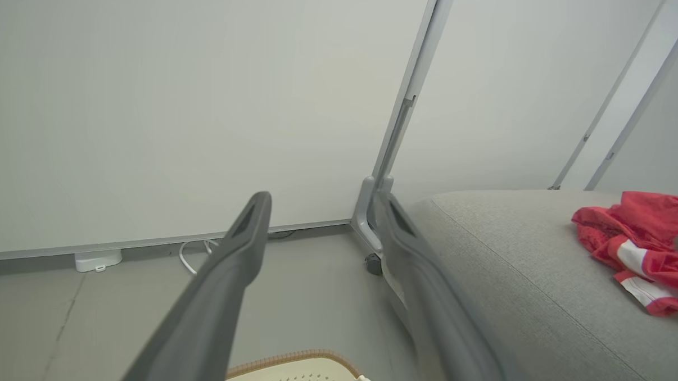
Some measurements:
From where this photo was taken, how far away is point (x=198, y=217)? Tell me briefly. Its depth is about 67.3 cm.
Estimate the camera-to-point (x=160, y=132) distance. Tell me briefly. 53.8 cm from the camera.
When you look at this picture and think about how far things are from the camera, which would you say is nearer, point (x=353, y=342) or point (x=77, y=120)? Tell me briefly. I'd say point (x=77, y=120).
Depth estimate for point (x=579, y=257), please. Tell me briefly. 44.7 cm.
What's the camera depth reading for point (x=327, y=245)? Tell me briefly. Estimated at 90.6 cm.
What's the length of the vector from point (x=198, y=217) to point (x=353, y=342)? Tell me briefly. It's about 47.5 cm.
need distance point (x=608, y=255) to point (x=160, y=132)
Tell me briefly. The distance is about 82.5 cm.
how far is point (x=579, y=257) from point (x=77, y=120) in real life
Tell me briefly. They're about 89.7 cm apart.
